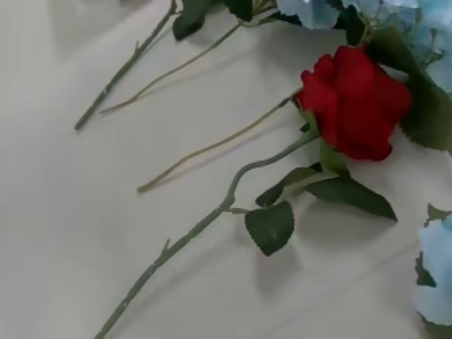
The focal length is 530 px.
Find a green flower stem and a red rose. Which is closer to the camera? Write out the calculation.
Green flower stem: at (169, 251), depth ≈ 41.1 cm
Red rose: at (354, 104), depth ≈ 33.5 cm
Compare the depths: 33.5 < 41.1
Closer: red rose
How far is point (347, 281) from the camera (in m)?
0.340
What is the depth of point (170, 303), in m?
0.390
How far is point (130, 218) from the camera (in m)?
0.453
